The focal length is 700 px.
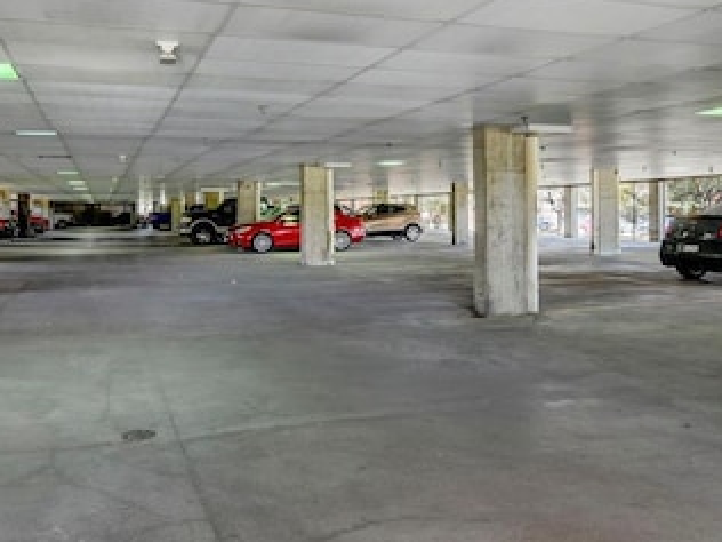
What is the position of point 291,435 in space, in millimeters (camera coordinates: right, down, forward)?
(-441, 1016, 4497)

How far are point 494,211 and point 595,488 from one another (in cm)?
686

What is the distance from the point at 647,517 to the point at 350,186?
28461 millimetres

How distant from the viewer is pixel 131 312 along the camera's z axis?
969cm

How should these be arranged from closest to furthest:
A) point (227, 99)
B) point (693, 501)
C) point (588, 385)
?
1. point (693, 501)
2. point (588, 385)
3. point (227, 99)

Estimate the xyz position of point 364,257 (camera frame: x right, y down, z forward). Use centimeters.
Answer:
(9, -46, 2047)

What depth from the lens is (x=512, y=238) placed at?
10126mm

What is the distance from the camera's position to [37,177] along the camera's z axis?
23.9 meters

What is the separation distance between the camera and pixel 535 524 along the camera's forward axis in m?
3.25

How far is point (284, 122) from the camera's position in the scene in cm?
1084

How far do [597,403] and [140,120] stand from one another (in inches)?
314

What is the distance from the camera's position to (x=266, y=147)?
14.7 metres

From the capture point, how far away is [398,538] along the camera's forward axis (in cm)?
311

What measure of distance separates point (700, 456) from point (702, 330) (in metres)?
4.63

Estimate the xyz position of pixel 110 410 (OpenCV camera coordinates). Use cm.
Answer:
(-178, 97, 504)

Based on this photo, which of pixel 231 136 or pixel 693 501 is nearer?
pixel 693 501

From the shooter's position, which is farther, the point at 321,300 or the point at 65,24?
the point at 321,300

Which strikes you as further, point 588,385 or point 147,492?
point 588,385

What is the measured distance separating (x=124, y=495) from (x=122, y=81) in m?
5.19

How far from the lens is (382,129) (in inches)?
474

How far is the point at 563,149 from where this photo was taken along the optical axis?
16440 millimetres

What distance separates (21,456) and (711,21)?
5.64 meters

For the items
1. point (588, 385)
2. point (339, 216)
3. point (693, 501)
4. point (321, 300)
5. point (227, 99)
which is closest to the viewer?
point (693, 501)
